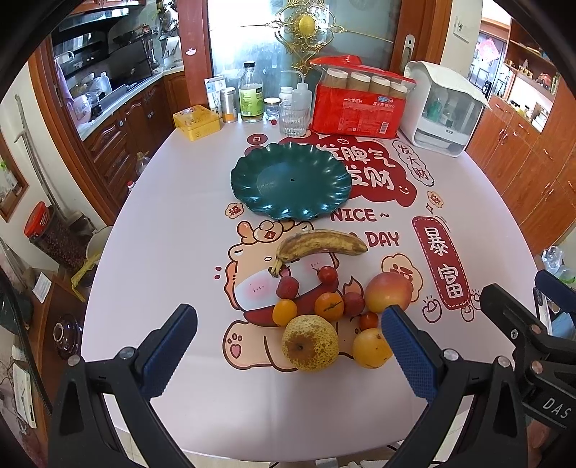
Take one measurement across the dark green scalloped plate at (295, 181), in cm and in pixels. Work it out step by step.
Physical size ≈ 24.1 cm
Edge pixels: (230, 181), (351, 181)
Apparent size = 351 − 230 = 121 px
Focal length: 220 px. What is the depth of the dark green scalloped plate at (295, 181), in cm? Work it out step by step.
Depth = focal length × physical size / apparent size = 220 × 24.1 / 121 = 43.8 cm
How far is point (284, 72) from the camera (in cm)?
56.8
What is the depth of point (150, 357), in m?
0.064
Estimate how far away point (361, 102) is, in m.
0.483
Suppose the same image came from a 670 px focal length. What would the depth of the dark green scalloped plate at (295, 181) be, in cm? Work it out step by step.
Depth = focal length × physical size / apparent size = 670 × 24.1 / 121 = 133.4 cm
